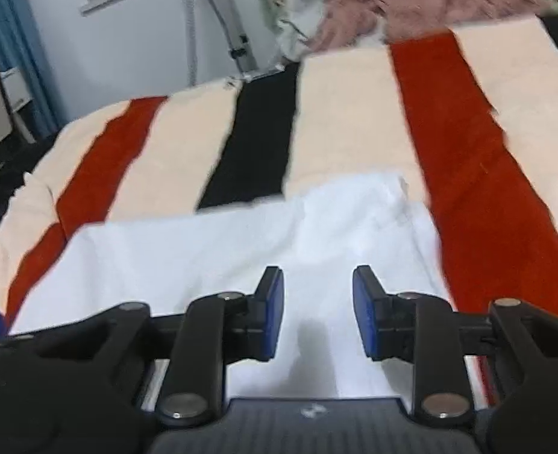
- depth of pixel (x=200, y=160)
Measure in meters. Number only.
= 0.474
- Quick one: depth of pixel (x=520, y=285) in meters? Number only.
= 0.231
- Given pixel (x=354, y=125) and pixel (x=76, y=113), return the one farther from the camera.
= pixel (x=76, y=113)
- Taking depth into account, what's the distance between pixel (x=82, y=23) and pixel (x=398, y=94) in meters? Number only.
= 1.648
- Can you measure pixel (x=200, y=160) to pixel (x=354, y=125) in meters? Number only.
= 0.168
